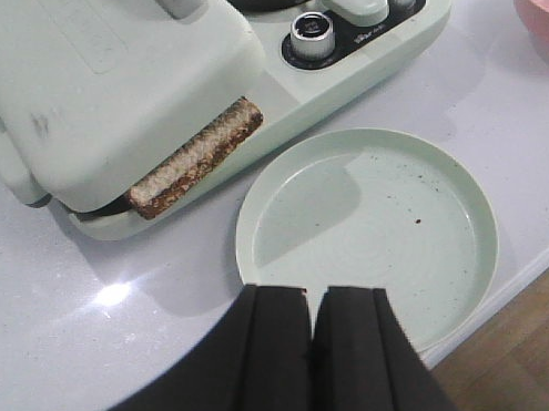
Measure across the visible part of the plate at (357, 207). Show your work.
Actual size: about 18.3 cm
Opposite edges: (252, 186), (494, 271)
Size in pixels = sqrt((494 - 252)^2 + (271 - 186)^2) = 256 px
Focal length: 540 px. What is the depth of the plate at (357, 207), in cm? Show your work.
Distance = focal length * actual size / size in pixels = 540 * 18.3 / 256 = 38.6 cm
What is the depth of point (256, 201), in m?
0.41
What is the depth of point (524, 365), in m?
1.09
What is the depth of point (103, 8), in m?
0.38
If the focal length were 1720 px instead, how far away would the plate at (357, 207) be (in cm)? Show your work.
Distance = focal length * actual size / size in pixels = 1720 * 18.3 / 256 = 123.0 cm
